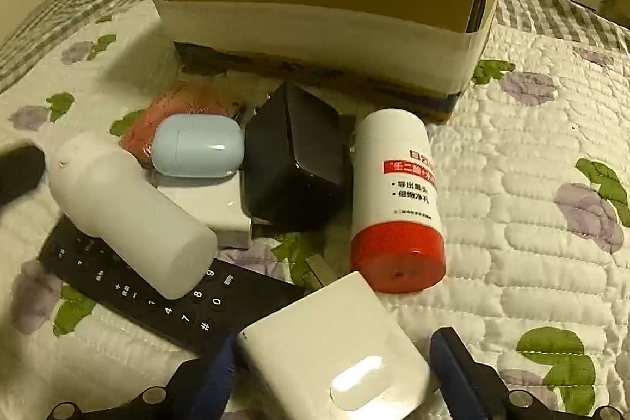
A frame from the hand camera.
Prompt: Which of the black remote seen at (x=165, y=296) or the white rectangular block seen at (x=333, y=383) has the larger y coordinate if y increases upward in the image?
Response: the black remote

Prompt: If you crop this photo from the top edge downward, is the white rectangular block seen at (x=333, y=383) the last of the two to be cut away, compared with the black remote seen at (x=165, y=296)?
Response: yes

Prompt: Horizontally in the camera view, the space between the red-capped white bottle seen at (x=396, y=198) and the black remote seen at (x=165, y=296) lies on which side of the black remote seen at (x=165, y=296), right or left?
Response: right

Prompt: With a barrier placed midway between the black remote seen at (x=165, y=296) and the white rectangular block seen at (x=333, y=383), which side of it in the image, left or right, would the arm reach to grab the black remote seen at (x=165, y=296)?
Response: left

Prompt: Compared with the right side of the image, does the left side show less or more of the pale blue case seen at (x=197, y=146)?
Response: more

